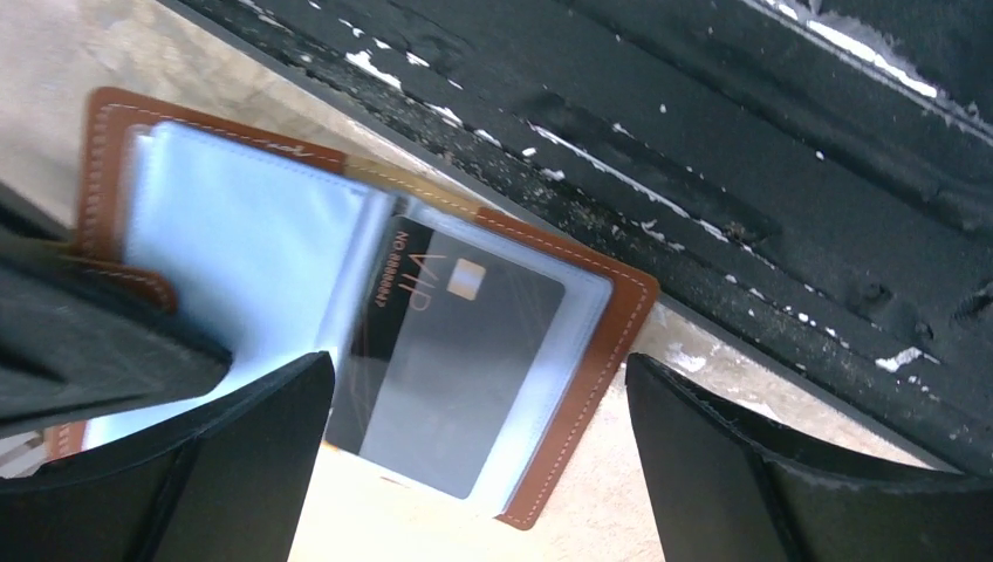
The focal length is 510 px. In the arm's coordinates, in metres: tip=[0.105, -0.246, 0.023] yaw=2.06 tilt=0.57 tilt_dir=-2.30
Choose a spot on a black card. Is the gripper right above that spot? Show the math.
Black card: at (460, 307)
Going straight down, the gripper lands at: (477, 367)
Offset right in the image ≈ -0.004 m
Offset up in the image ≈ 0.018 m
Image right, in the arm's axes = (cos(yaw), sin(yaw)) = (cos(2.06), sin(2.06)) = (-0.470, 0.883)
Image up, in the arm's axes = (-sin(yaw), cos(yaw)) = (-0.883, -0.470)
Move = offset right × image right + offset up × image up = -0.004 × (-0.470, 0.883) + 0.018 × (-0.883, -0.470) = (-0.014, -0.012) m
Target = tip + move = (0.105, -0.246) + (-0.014, -0.012) = (0.091, -0.258) m
Length of the move = √((-0.014)² + (-0.012)²) = 0.018 m
Lined up (within 0.02 m)? 0.018 < 0.02, so yes
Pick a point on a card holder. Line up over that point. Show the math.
Card holder: at (522, 280)
Going straight down, the gripper lands at: (477, 367)
Offset right in the image ≈ 0.013 m
Offset up in the image ≈ 0.027 m
Image right, in the arm's axes = (cos(yaw), sin(yaw)) = (cos(2.06), sin(2.06)) = (-0.470, 0.883)
Image up, in the arm's axes = (-sin(yaw), cos(yaw)) = (-0.883, -0.470)
Move = offset right × image right + offset up × image up = 0.013 × (-0.470, 0.883) + 0.027 × (-0.883, -0.470) = (-0.030, -0.001) m
Target = tip + move = (0.105, -0.246) + (-0.030, -0.001) = (0.075, -0.247) m
Length of the move = √((-0.030)² + (-0.001)²) = 0.030 m
Lined up before the move (within 0.02 m)? 0.030 ≥ 0.02, so no
